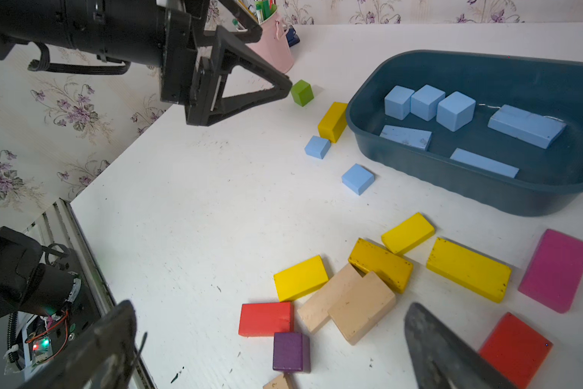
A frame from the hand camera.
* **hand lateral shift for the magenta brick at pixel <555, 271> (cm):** right 24.3
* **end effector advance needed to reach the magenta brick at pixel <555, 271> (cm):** 10.0
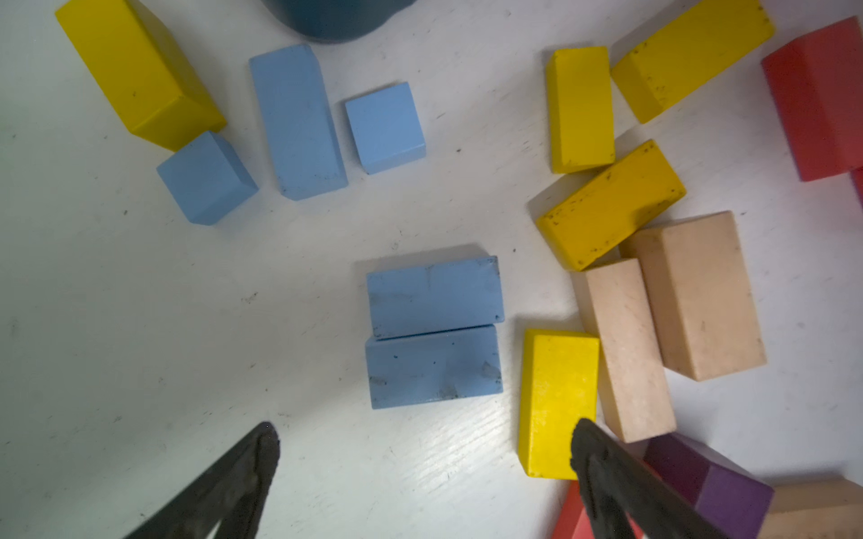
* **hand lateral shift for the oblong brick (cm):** left 5.8
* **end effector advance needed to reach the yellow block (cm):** 3.4
